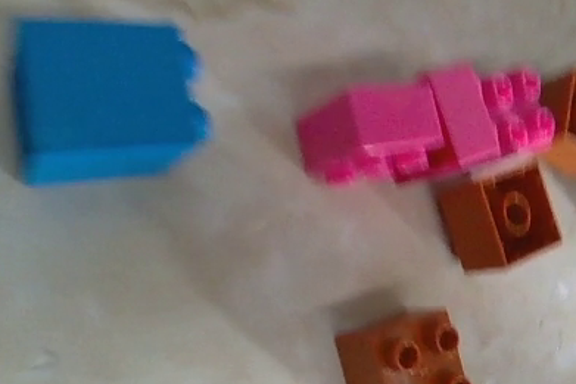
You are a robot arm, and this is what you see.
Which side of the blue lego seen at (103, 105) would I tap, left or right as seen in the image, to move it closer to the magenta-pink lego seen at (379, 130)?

Left

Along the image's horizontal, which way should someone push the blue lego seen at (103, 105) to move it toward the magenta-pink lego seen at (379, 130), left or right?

Right

